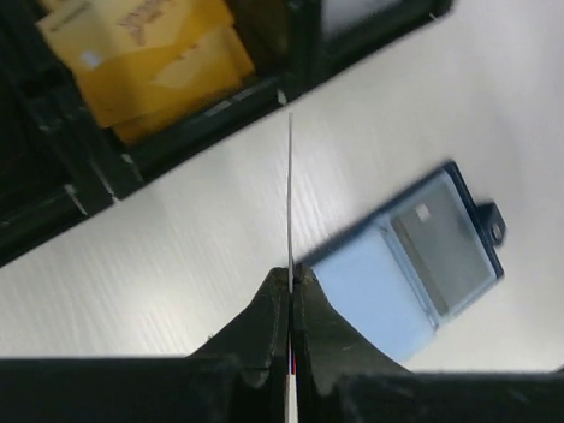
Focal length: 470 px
Prompt: Could you estimate how far the spot at pixel [392, 107] is from the camera? No need to be exact.
Response: 13 inches

Prompt: Range to the spot at pixel [321, 275]? No need to be exact.
Response: 12 inches

Prompt: With the spot at pixel [212, 112] as zero, what's the depth of the spot at pixel [357, 75]? No need to be exact.
Response: 3 inches

Prompt: What is the distance between the camera and the spot at pixel [203, 125]? No need to be exact.
Response: 10 inches

